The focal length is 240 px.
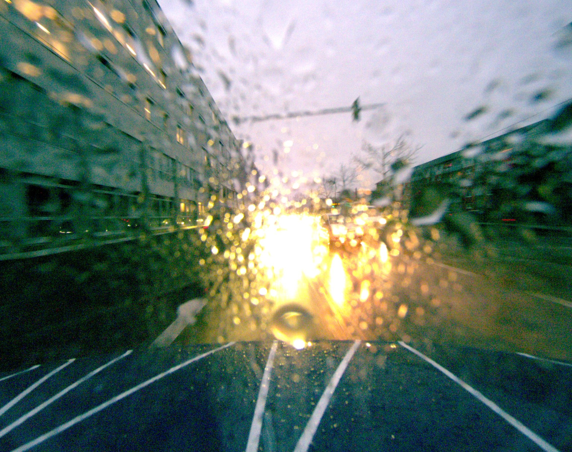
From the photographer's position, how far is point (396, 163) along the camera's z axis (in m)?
20.0

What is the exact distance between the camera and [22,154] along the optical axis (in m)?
8.65

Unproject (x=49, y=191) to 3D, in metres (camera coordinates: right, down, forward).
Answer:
(-10.07, -1.49, 9.94)

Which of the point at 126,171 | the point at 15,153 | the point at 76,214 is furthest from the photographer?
the point at 126,171

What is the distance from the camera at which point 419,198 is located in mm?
78241

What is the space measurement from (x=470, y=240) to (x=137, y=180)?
20198 mm

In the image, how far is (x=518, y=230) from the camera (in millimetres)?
18440

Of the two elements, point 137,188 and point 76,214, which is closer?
point 76,214

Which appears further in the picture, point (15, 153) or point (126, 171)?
point (126, 171)

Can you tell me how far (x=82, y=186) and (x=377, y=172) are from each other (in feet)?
64.1

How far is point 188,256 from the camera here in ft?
34.0

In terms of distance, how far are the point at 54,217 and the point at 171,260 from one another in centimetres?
593

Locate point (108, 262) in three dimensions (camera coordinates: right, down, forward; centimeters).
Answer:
(-662, 136, 889)

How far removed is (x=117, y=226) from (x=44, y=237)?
4.66 meters

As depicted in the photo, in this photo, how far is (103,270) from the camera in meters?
7.65

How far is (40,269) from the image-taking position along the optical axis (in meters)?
7.77

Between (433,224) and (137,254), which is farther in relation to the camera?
(433,224)

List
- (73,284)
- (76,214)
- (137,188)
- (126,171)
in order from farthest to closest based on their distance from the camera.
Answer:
(137,188), (126,171), (76,214), (73,284)

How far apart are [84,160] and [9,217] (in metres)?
3.97

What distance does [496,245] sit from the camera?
1119 cm

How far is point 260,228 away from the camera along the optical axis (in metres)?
27.6

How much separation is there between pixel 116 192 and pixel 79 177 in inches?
119

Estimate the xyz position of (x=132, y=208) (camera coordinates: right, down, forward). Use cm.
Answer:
(-1152, -135, 1774)
